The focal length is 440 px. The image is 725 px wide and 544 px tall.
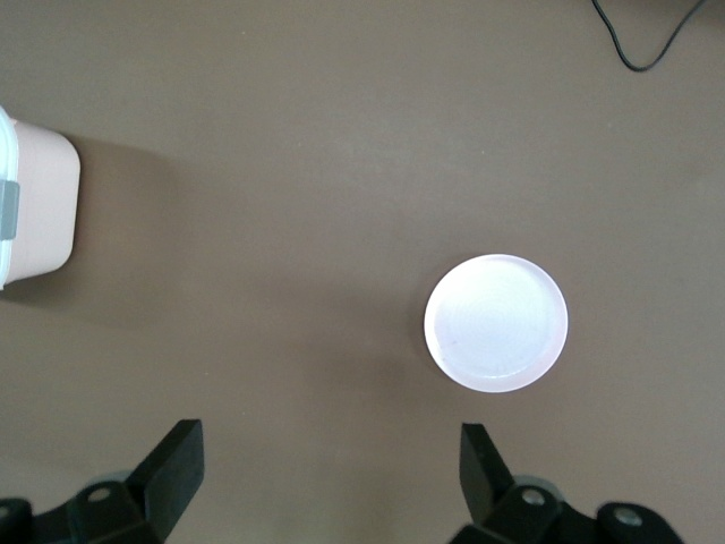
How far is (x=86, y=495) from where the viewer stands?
0.11m

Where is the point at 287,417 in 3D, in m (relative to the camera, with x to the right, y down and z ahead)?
(-0.113, 0.209, 0.635)

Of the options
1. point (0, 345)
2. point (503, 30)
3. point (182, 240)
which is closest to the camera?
point (503, 30)

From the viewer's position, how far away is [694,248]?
22.03 inches

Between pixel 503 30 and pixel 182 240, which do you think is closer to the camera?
pixel 503 30

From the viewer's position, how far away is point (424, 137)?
57.1cm

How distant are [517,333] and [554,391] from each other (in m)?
0.10

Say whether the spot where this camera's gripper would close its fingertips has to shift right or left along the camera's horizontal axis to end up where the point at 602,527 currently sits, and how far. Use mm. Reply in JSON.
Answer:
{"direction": "right", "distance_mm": 64}

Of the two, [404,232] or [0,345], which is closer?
[404,232]

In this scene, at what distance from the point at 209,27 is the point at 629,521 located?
668 mm

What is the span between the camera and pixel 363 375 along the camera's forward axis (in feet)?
2.02

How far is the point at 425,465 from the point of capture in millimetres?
626

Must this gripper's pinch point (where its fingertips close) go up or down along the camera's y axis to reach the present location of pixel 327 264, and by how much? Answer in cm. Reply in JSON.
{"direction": "up", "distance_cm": 7.2}

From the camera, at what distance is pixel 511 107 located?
1.828 ft

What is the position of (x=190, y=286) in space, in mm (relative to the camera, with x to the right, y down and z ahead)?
(-248, 18, 622)

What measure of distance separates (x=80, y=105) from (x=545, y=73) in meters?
0.62

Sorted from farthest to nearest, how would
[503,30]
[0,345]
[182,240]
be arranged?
[0,345] > [182,240] > [503,30]

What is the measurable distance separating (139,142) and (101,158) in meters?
0.06

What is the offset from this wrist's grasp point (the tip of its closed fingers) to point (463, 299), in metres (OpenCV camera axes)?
(0.143, -0.025, 0.423)

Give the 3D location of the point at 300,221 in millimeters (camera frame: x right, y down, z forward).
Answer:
(-88, -71, 598)

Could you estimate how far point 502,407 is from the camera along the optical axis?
606 millimetres

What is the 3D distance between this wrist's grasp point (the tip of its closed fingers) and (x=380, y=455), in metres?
0.51

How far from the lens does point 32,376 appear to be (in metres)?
0.66

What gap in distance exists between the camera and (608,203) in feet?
1.84

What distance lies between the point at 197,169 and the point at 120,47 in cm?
19.3

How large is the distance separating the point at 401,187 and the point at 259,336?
28.6cm
